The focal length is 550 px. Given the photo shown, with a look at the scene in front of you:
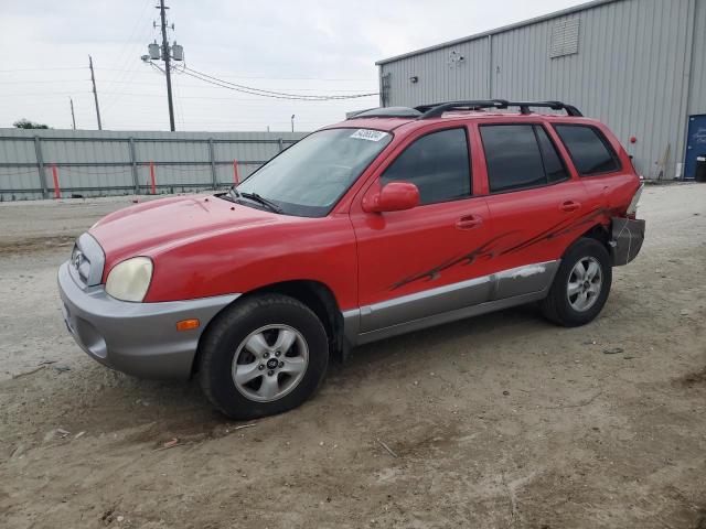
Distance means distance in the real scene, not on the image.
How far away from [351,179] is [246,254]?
92 cm

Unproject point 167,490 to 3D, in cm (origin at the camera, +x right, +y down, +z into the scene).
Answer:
(-88, 108, 261)

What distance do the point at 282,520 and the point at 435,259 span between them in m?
1.96

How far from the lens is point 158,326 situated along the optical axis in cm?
289

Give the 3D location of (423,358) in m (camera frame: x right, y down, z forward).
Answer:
(0.53, 0.71, 4.13)

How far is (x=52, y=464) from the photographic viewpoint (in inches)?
112

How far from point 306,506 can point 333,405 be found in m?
0.98

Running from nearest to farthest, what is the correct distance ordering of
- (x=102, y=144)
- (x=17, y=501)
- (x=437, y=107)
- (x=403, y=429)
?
(x=17, y=501) → (x=403, y=429) → (x=437, y=107) → (x=102, y=144)

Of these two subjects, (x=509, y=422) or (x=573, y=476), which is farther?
(x=509, y=422)

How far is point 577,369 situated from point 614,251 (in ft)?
4.62

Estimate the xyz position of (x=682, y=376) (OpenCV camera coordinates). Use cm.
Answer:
(228, 77, 380)

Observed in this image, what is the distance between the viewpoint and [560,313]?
15.1 feet

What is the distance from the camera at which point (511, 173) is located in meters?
4.20

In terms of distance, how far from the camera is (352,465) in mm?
2818

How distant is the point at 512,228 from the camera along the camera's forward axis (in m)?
4.07

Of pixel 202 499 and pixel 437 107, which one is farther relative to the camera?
pixel 437 107

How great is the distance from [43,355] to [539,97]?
2270 centimetres

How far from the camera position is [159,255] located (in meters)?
2.93

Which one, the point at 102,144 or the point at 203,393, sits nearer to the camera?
the point at 203,393

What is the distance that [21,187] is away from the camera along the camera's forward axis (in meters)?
19.4

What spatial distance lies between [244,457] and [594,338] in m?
3.05

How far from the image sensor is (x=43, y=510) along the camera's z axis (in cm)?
248

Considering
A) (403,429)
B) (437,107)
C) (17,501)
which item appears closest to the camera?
(17,501)
